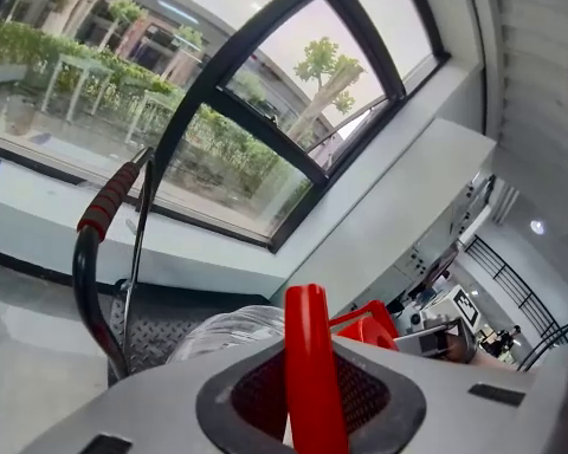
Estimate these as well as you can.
Question: Which is the closer of the two, the red handle near x=315, y=413 or the surface at x=312, y=102?
a) the surface at x=312, y=102 b) the red handle near x=315, y=413
Answer: b

Question: how much further back is the surface at x=167, y=316 compared to the surface at x=427, y=319
a) 495 mm b) 242 mm c) 118 mm
Answer: a

Question: Which would the camera see as farther away: the surface at x=174, y=124 or the surface at x=449, y=337?
a) the surface at x=449, y=337 b) the surface at x=174, y=124
Answer: b

Question: The surface at x=220, y=104: more than 1000 mm from the lens or not?
a) No b) Yes
Answer: a

Question: How far would I have to move to get from the red handle near x=315, y=413 to the surface at x=227, y=239 in a straight line?
a) 2431 mm b) 1163 mm
Answer: b

Question: does the surface at x=227, y=239 sit further than 3000 mm away from the lens
a) Yes b) No
Answer: b

Question: Next, the distance between the surface at x=449, y=337 and the surface at x=220, y=104.
a) 635 mm b) 1046 mm
Answer: b

Question: Between the surface at x=427, y=319 and the surface at x=167, y=316, what's the distance?
a) 548 mm b) 316 mm c) 182 mm d) 950 mm
Answer: d

